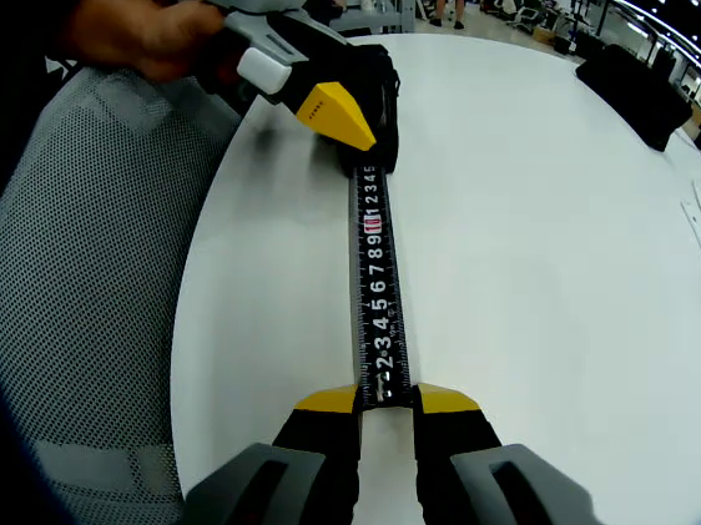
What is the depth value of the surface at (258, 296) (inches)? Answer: 6.3
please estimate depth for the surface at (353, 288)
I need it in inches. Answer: 6.0
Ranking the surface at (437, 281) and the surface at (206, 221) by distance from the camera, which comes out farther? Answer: surface at (206, 221)
